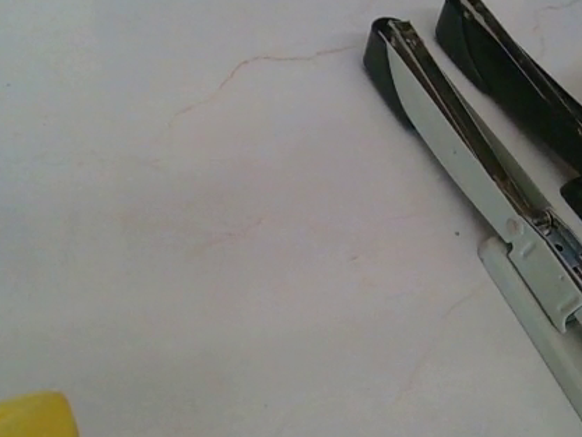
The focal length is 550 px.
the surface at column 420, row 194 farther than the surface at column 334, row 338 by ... 5 centimetres
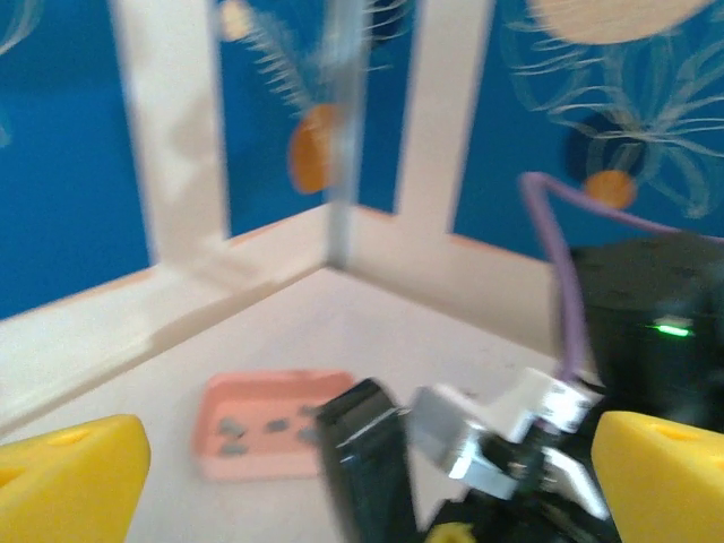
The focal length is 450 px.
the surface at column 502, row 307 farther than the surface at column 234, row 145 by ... 12 centimetres
